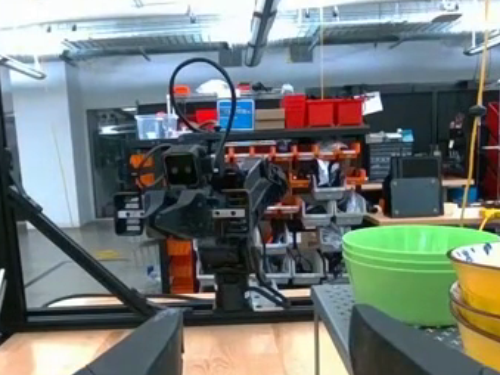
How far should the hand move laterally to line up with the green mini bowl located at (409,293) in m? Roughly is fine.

right by 0.14 m

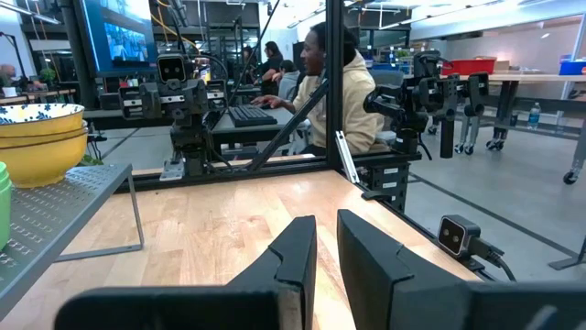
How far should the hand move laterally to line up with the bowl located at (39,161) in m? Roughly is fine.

left by 0.29 m

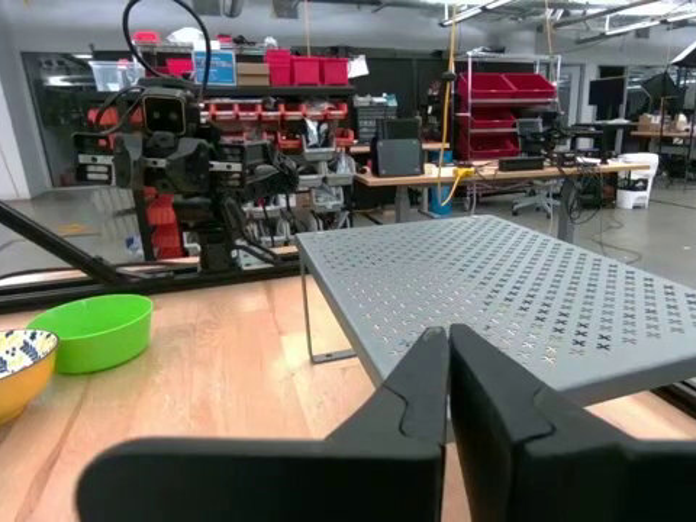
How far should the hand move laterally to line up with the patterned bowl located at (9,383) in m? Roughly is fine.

left by 0.34 m

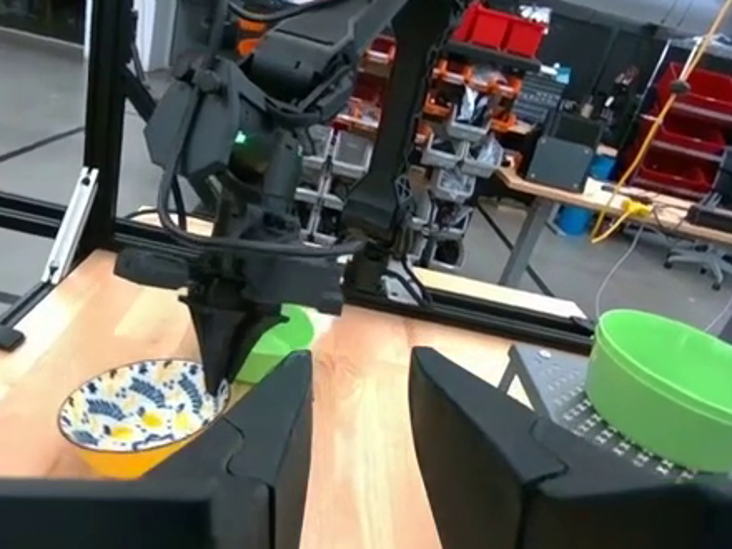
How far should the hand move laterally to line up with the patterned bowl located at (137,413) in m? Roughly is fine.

left by 0.14 m

